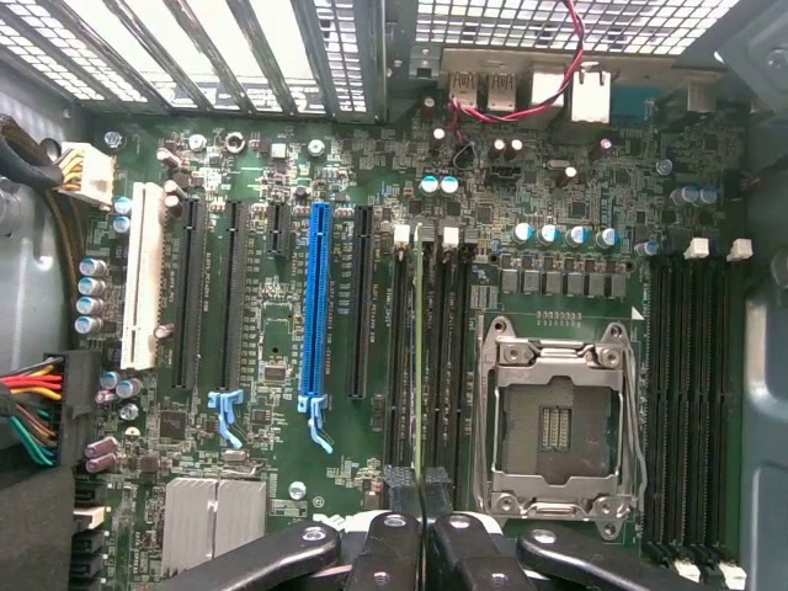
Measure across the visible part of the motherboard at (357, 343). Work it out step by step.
True size ≈ 30.9 cm
Endpoints: (102, 354), (742, 327)
Size in the image = √((742 − 102)² + (354 − 327)²) = 641 px
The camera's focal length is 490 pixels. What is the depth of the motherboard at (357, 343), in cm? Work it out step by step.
Distance = focal length × true size ÷ size in the image = 490 × 30.9 ÷ 641 = 23.6 cm
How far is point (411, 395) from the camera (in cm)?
22.8
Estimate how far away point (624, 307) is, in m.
0.234
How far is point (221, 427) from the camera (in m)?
0.215
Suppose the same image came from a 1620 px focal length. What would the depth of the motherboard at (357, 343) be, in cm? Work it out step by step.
Distance = focal length × true size ÷ size in the image = 1620 × 30.9 ÷ 641 = 78.1 cm
